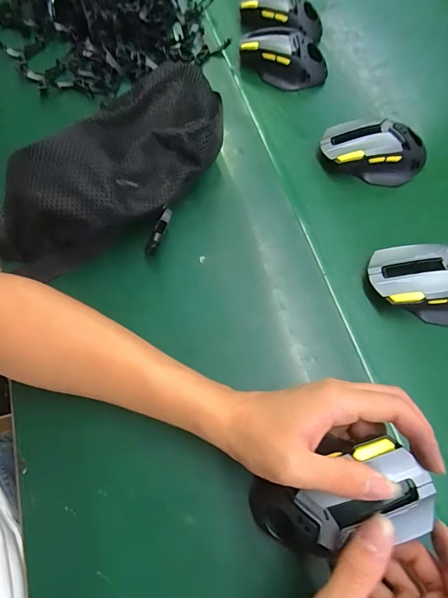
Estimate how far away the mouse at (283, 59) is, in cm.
46.3
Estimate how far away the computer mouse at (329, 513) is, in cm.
24.3
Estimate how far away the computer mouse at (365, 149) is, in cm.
40.1
